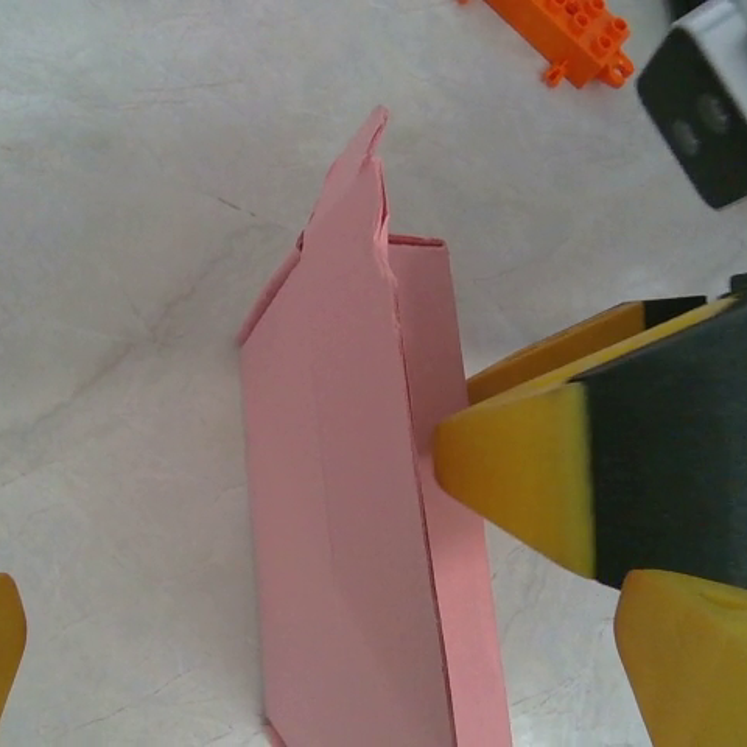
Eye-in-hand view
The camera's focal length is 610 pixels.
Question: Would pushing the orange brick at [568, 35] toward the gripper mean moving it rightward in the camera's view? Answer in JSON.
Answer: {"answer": "no"}

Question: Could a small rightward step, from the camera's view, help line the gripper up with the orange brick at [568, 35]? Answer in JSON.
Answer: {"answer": "yes"}

